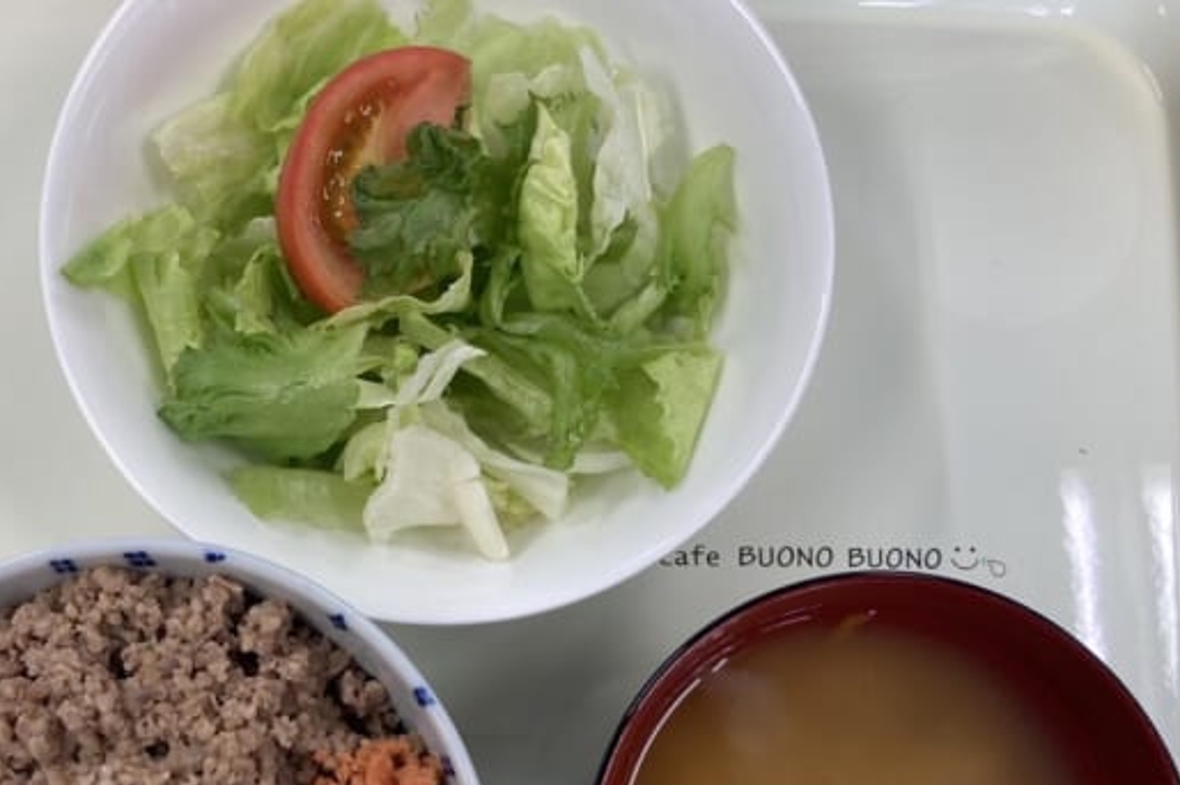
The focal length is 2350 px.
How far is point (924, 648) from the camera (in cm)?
44.3
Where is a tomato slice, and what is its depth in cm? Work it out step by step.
Pixel: (350, 148)
Edges: (290, 274), (418, 47)
Size in pixels = sqrt((418 - 290)^2 + (274 - 47)^2) = 261 px
Real size: about 5.1 cm
Depth = focal length * real size / size in pixels = 2350 * 5.1 / 261 = 45.9 cm
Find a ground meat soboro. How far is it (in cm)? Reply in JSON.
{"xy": [79, 756], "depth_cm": 41.2}
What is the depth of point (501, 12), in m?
0.482
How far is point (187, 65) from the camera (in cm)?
46.6
